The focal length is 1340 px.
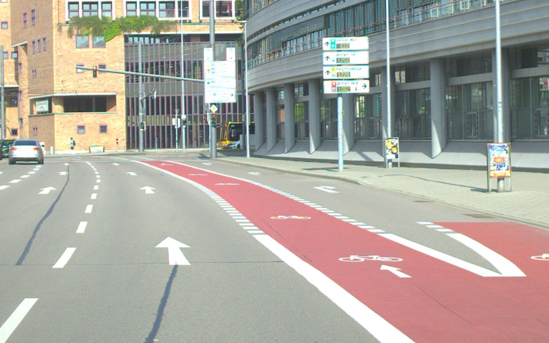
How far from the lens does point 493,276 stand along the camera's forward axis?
14946 millimetres

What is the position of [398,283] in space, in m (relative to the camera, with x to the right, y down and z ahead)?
(1.30, 1.17, 14.17)

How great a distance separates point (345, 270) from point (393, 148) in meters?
45.0

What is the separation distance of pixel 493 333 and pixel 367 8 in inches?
2051

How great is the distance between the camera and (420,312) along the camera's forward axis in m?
11.8

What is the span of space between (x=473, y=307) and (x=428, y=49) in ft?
137

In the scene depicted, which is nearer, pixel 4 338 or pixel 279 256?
pixel 4 338

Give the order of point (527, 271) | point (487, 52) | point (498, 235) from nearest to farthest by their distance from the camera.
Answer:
point (527, 271) < point (498, 235) < point (487, 52)

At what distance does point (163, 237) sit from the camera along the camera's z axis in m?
20.9

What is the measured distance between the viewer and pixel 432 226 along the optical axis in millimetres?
23315

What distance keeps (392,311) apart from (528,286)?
2551 millimetres

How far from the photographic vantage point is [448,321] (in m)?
11.3

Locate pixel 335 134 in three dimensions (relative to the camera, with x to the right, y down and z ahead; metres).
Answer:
(3.21, -1.94, 71.17)

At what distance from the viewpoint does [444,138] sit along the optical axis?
53.1 m

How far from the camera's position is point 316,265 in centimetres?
1612

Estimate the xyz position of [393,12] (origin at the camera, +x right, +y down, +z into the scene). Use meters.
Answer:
(5.13, -6.81, 57.72)

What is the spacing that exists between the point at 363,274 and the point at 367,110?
50185 mm

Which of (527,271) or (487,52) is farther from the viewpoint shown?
(487,52)

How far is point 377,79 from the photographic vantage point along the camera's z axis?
5305cm

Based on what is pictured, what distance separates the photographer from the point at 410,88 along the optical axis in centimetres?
5873

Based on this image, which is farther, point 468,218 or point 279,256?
point 468,218

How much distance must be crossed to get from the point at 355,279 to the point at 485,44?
34.5 metres

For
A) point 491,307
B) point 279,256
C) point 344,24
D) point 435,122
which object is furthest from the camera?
point 344,24
